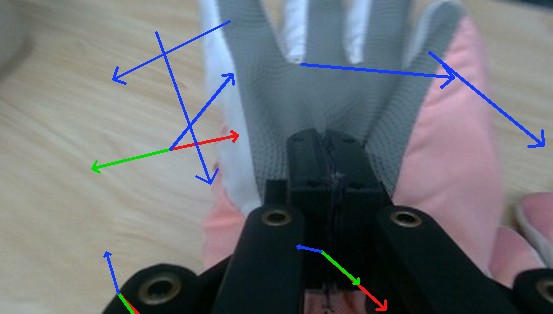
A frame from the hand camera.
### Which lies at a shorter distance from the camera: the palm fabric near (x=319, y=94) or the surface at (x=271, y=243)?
the surface at (x=271, y=243)

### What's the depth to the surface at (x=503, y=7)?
28.6 centimeters

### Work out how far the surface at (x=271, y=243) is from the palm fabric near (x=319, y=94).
10.7 centimeters

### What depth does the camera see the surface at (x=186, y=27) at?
28.8 centimeters

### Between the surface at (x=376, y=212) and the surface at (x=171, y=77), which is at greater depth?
the surface at (x=171, y=77)

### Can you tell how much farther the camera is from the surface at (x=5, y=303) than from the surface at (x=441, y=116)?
4.0 centimeters

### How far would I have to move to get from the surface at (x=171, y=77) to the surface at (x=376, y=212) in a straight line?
21.8 centimeters

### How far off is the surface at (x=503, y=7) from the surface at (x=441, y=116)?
21.0 centimeters

